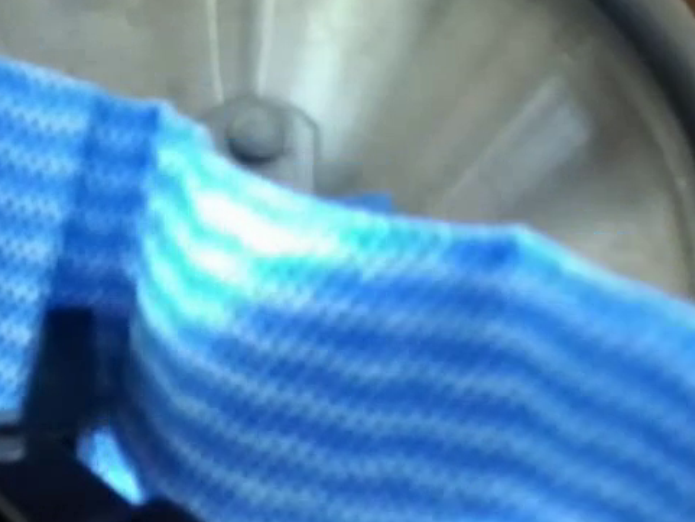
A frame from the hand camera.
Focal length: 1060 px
How far is the metal lid at pixel (458, 7) from the surface at (452, 516)? (in cm) Tell me briefly.
=> Best guess: 8.2 cm.
From this vantage point, how far off is the metal lid at pixel (458, 7)? (in cm) Tell me briefly.
=> It's about 17.8 cm away.
What's the camera's distance to the blue towel at pixel (429, 340)? (in cm) Tell me briefly.
=> That's 14.1 cm.
From this vantage point, how far off is the surface at (91, 291)? (in cm) Tell me briefly.
=> Estimated at 14.9 cm.
Give the 3D distance separating the blue towel at pixel (429, 340) and the surface at (200, 87). (in cm) Tell me briefly.
=> 6.0 cm or so.
